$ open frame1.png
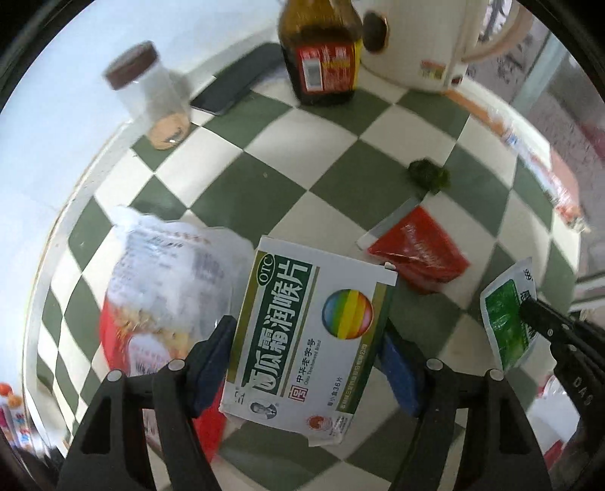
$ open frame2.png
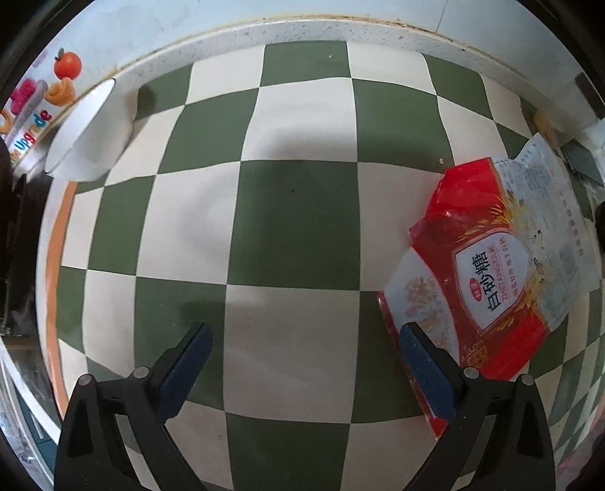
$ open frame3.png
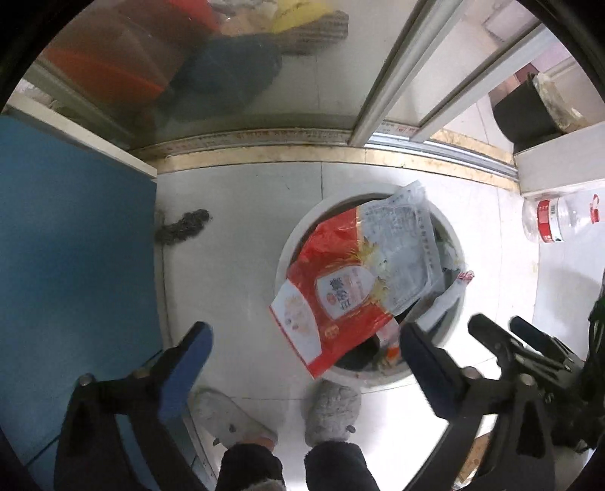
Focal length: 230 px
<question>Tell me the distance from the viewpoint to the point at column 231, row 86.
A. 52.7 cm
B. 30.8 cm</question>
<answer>B.</answer>
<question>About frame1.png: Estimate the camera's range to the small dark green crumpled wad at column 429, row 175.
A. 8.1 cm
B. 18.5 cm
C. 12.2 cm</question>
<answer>B.</answer>
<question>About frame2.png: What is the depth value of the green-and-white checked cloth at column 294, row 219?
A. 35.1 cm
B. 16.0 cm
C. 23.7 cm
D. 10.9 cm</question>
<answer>B.</answer>
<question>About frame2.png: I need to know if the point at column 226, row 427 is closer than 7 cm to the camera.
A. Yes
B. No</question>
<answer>B.</answer>
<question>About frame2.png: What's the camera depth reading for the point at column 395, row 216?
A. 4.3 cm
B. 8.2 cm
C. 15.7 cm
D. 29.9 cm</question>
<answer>C.</answer>
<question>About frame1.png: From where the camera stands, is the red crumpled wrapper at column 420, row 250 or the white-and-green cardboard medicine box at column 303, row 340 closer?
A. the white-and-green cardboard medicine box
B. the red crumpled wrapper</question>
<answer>A.</answer>
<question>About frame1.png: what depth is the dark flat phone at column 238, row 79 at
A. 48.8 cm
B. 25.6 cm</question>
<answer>B.</answer>
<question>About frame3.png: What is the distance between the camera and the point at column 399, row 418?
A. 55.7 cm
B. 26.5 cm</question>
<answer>A.</answer>
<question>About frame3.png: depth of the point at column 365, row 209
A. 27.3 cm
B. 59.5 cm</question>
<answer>A.</answer>
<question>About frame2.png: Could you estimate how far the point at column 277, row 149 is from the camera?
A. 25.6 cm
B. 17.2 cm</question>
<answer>B.</answer>
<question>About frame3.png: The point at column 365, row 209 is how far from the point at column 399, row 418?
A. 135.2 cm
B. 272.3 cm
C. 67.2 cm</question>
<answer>C.</answer>
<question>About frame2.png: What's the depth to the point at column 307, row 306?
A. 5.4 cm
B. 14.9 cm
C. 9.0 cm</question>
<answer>B.</answer>
